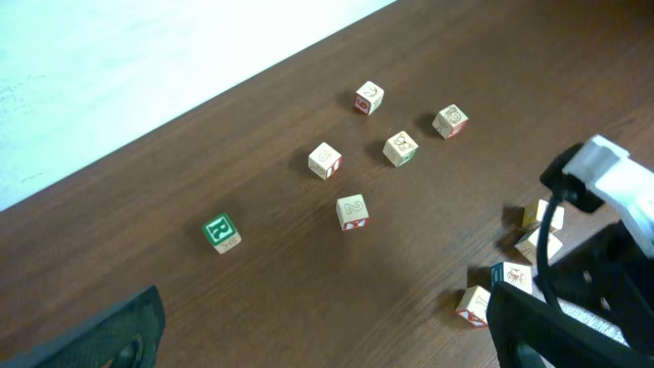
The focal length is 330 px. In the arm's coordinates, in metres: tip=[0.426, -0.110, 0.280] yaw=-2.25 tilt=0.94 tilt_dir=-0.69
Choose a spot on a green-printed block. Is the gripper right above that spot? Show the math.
Green-printed block: at (219, 228)
Going straight down, the gripper lands at: (321, 344)
Error right in the image ≈ -0.116 m
Error up in the image ≈ 0.115 m
Image right, in the arm's axes = (cos(yaw), sin(yaw)) = (cos(-2.25), sin(-2.25)) = (-0.628, -0.778)
Image up, in the arm's axes = (-sin(yaw), cos(yaw)) = (0.778, -0.628)
Move = error right · image right + error up · image up = -0.116 · (-0.628, -0.778) + 0.115 · (0.778, -0.628) = (0.162, 0.018) m
Goal = tip + move = (0.426, -0.110) + (0.162, 0.018) = (0.588, -0.092) m
Distance to move = √(0.162² + 0.018²) = 0.163 m
Lined up (within 0.02 m)? 0.163 ≥ 0.02, so no
